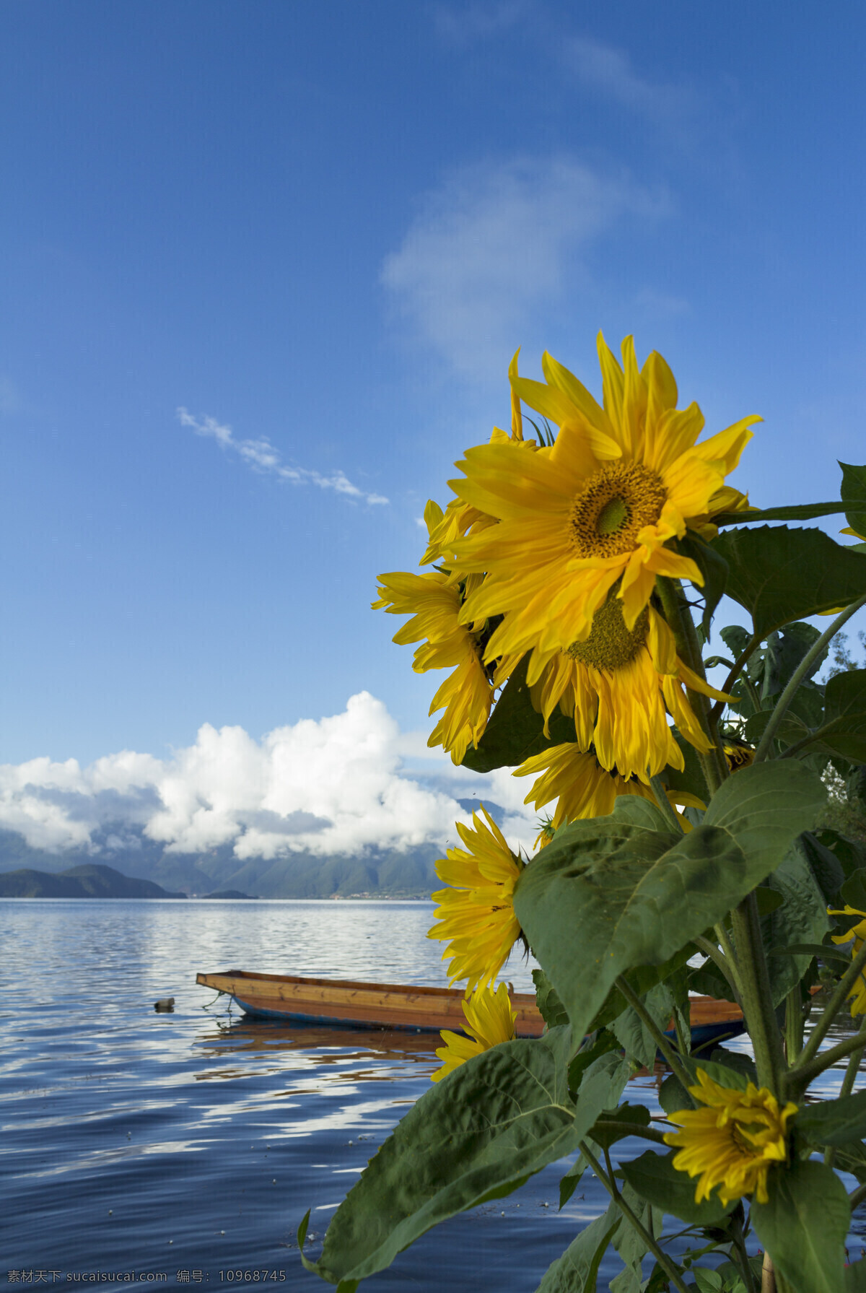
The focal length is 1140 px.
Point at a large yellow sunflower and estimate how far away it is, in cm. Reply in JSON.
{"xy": [589, 503], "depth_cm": 67.9}
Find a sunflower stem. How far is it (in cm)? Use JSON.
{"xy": [756, 995], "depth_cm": 68.6}
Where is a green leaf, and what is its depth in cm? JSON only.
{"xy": [654, 882], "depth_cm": 57.9}
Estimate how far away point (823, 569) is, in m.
0.690
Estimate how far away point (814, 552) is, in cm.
68.6
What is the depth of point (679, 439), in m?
0.635
